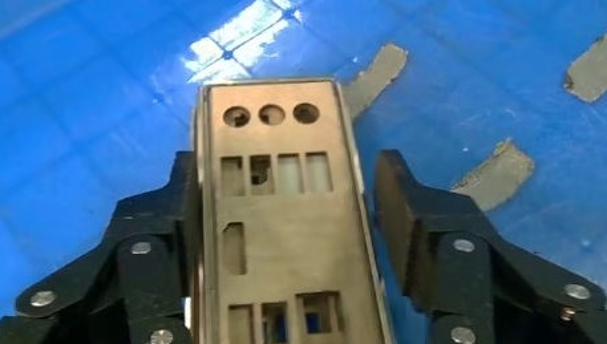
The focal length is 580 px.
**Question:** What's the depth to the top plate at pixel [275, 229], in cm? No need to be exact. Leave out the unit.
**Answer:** 16

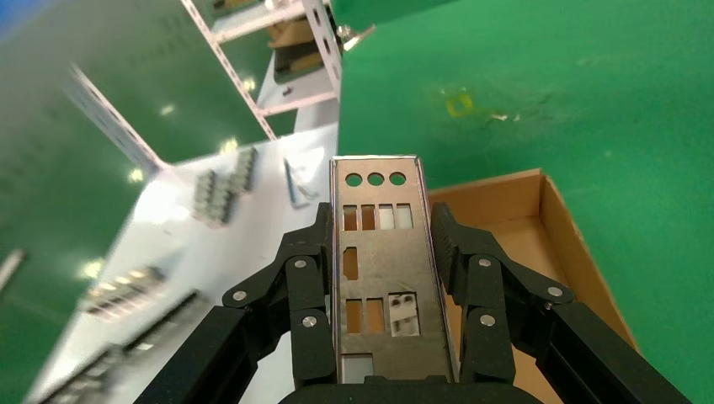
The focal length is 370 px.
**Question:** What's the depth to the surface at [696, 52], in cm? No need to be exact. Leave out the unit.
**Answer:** 40

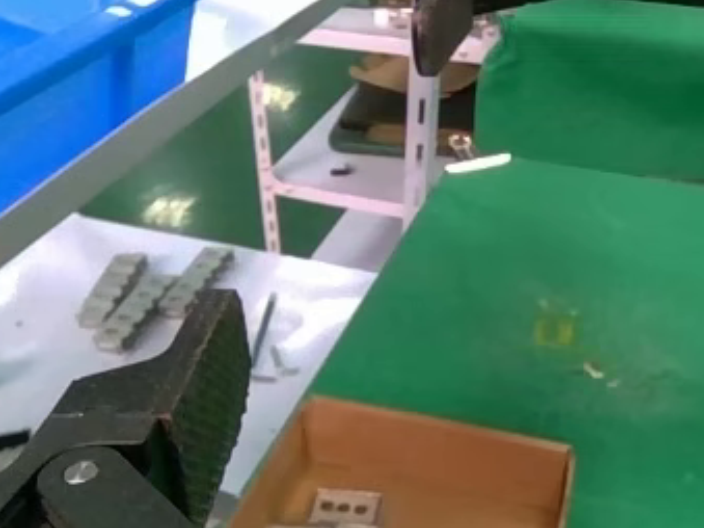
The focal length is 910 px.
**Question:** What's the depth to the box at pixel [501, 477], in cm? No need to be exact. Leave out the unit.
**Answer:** 58

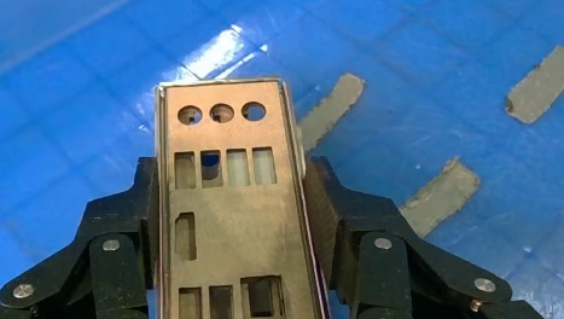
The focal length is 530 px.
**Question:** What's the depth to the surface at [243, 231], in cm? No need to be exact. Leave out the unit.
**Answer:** 16

